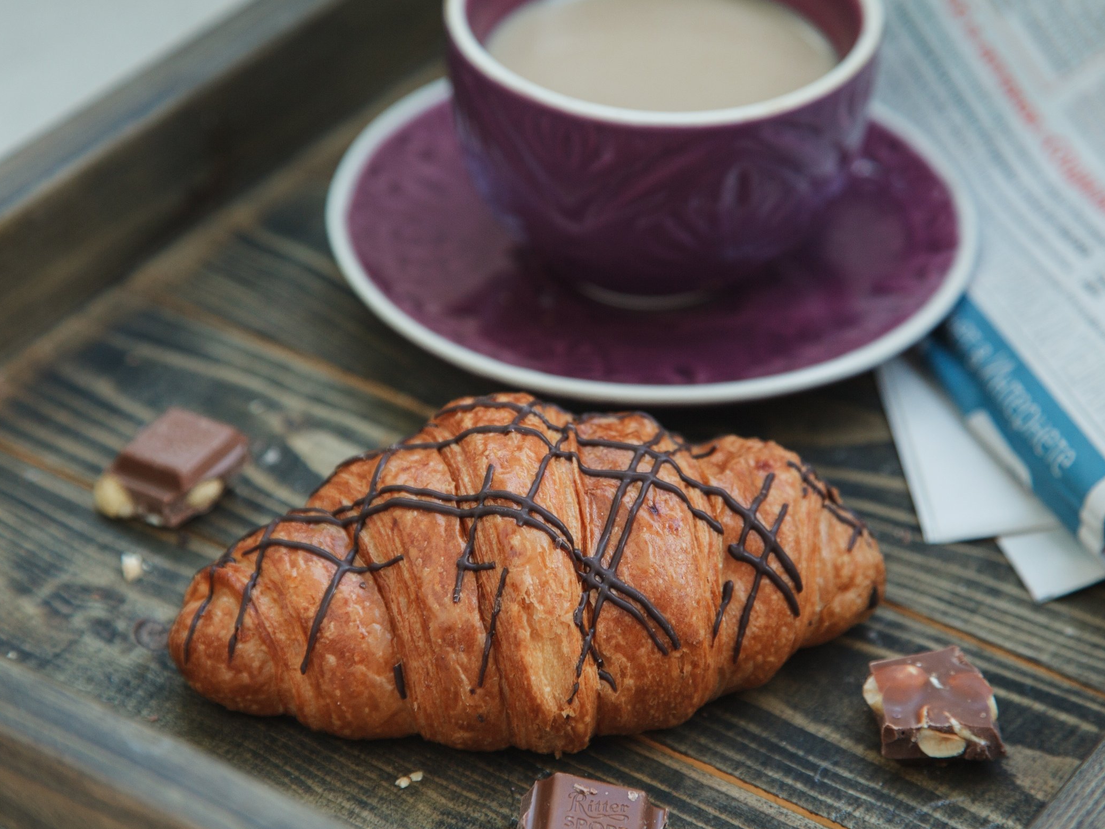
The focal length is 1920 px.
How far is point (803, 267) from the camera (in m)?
0.485
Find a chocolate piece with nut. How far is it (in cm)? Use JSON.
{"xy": [171, 469], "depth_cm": 42.0}
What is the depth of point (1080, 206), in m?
0.487
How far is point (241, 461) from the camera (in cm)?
43.7
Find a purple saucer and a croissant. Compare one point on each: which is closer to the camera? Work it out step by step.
Purple saucer: pixel (627, 348), depth ~ 46.1 cm
Croissant: pixel (528, 585), depth ~ 36.7 cm
Comparison: 36.7 < 46.1
Closer to the camera: croissant
